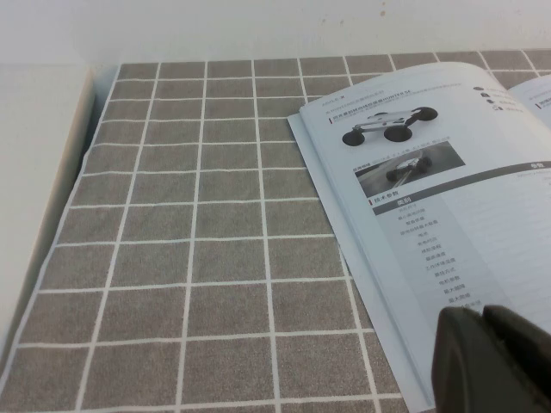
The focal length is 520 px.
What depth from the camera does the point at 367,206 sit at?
14.83 inches

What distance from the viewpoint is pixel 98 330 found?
296 millimetres

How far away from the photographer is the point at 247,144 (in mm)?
456

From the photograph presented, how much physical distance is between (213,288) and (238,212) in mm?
76

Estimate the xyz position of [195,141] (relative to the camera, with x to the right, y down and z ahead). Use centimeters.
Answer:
(-6.8, -6.4, 46.0)

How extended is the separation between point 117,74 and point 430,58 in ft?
1.148

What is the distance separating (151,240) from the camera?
35.6 cm

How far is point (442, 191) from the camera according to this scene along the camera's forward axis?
0.368 metres

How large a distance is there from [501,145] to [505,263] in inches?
4.50

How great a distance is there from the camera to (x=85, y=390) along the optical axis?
268 millimetres

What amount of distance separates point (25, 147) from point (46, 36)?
0.171 metres

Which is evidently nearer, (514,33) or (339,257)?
(339,257)

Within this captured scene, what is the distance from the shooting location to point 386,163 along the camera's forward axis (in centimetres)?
40.8

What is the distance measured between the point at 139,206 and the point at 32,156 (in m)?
0.124

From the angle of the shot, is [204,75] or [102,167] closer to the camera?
[102,167]

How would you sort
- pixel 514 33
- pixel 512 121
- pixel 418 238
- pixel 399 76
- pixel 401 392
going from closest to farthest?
1. pixel 401 392
2. pixel 418 238
3. pixel 512 121
4. pixel 399 76
5. pixel 514 33

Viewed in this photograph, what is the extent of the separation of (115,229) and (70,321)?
0.082 m

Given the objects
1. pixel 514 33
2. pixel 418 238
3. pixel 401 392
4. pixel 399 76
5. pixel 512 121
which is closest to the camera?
pixel 401 392

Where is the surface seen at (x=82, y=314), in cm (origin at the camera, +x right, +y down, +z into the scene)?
(-11.1, 5.9, 30.5)

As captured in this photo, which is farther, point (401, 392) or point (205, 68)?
point (205, 68)

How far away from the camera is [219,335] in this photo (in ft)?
0.964

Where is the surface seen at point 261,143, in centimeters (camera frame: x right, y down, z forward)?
(-1.0, -6.3, 45.9)

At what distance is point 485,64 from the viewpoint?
584 millimetres
